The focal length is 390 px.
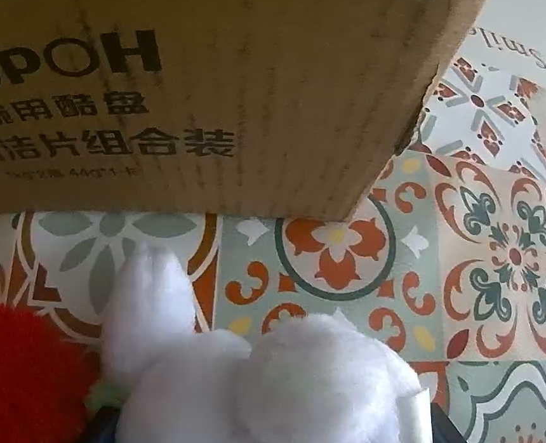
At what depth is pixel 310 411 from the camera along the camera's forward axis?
0.07 metres

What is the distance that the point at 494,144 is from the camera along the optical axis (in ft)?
0.63

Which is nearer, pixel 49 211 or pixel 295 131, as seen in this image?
pixel 295 131

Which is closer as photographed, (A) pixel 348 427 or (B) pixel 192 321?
(A) pixel 348 427

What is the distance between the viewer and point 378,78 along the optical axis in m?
0.08

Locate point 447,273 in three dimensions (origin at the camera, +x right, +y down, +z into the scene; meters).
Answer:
(0.075, 0.020, 0.156)

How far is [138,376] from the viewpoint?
0.329ft

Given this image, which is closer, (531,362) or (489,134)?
(531,362)

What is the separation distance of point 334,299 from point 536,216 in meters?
0.12

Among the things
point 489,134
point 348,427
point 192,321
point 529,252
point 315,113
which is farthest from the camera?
point 489,134

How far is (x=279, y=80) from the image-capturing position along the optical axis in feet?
0.27

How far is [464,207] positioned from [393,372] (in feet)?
0.37

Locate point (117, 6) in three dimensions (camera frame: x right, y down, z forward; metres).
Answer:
(-0.028, -0.042, 0.061)

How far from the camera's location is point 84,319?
0.442 ft

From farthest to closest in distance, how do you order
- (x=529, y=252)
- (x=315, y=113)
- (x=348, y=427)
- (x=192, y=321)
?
(x=529, y=252) → (x=192, y=321) → (x=315, y=113) → (x=348, y=427)

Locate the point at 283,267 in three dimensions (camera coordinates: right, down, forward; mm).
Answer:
(4, 18, 150)

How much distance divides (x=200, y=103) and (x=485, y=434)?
0.523ft

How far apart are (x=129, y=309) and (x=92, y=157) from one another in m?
0.05

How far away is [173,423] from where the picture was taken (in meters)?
0.08

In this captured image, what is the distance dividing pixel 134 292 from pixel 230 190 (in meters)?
0.05

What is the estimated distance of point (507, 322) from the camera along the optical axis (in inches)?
5.85

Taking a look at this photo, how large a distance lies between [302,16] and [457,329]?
13.4 centimetres

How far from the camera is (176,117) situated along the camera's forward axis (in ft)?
0.31
